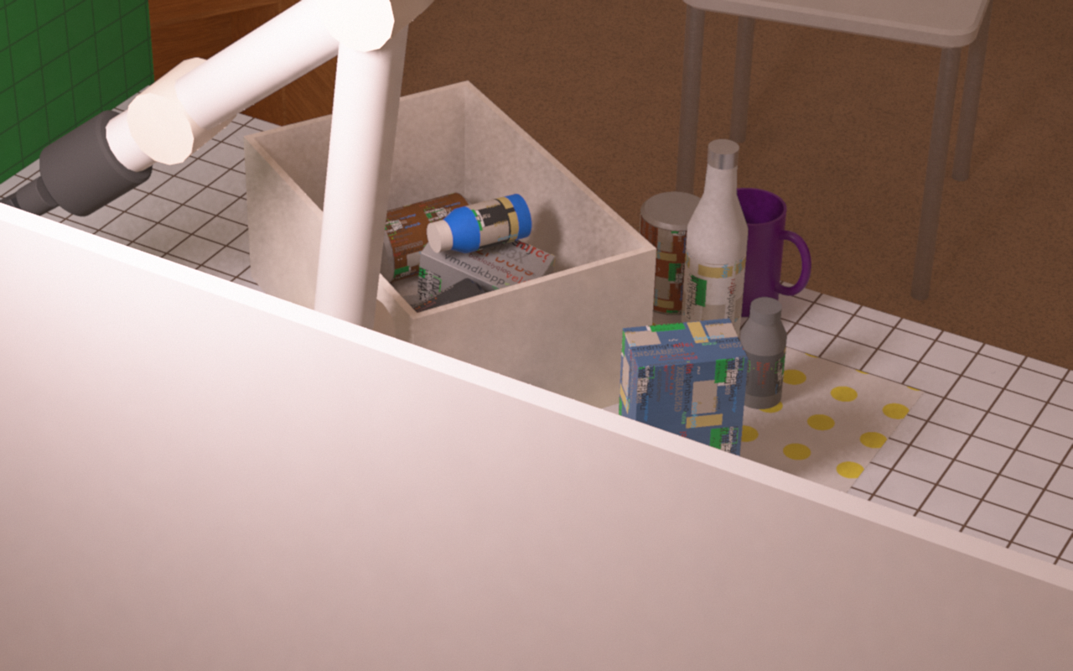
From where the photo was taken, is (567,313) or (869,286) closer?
(567,313)

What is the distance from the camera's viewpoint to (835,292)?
12.252 ft

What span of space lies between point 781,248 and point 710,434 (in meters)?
0.353

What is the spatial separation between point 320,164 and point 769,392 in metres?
0.534

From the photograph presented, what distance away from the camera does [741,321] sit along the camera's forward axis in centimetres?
252.1

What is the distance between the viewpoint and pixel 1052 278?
377.9 centimetres

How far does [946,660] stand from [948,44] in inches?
75.19

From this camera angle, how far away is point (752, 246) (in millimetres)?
2479

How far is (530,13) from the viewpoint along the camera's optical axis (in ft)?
14.765

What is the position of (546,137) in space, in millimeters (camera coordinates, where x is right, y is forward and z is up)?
(18, 4116, 336)

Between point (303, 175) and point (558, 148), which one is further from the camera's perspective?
point (558, 148)

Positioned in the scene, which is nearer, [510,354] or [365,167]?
[365,167]

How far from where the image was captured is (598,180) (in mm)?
3999

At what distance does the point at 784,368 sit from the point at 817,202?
1.602 meters

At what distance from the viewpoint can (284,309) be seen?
6.148ft

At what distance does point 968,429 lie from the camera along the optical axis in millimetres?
2373

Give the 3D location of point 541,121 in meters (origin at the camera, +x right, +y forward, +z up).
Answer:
(0.009, 4.161, 0.367)
